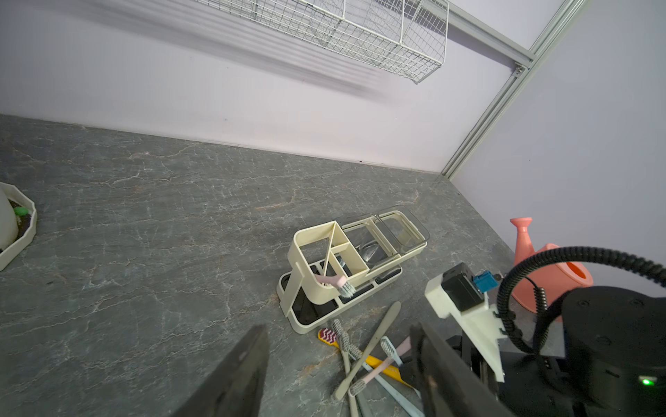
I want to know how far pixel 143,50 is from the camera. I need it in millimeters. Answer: 422
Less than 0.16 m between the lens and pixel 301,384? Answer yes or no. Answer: no
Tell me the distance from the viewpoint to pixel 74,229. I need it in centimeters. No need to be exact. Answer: 31
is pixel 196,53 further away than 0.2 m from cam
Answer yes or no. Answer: yes
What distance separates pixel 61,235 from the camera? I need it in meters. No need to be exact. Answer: 0.30
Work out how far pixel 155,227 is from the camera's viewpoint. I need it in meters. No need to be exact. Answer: 0.35
